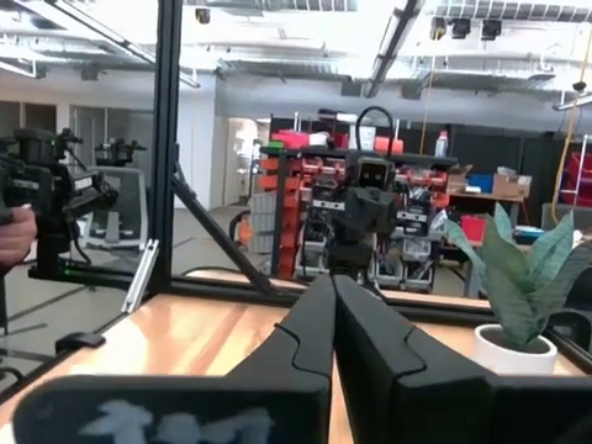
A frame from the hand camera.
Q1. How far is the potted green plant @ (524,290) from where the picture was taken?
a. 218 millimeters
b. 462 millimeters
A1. b

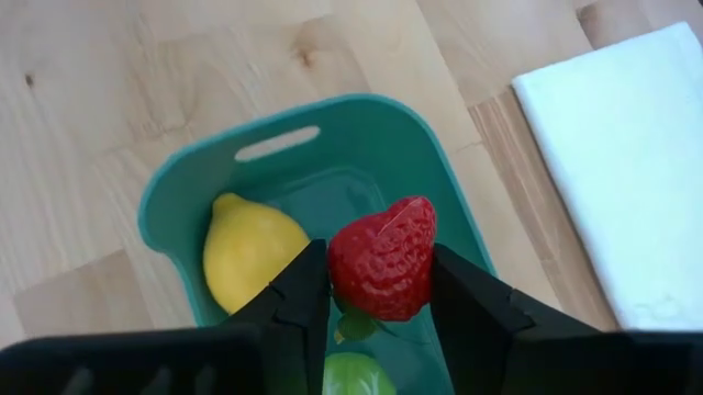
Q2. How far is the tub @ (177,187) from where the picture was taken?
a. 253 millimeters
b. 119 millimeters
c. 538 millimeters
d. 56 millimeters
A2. b

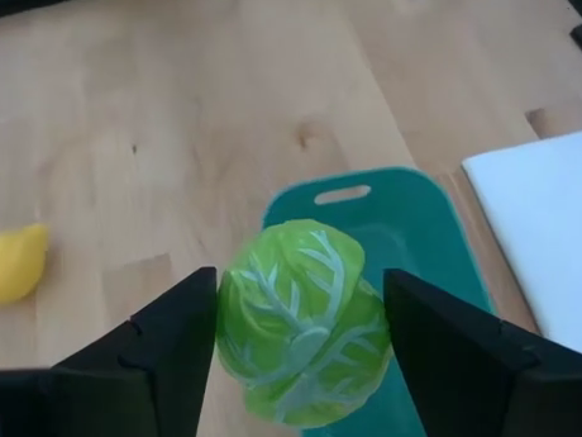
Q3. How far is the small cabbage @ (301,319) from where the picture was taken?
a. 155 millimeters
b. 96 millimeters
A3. b

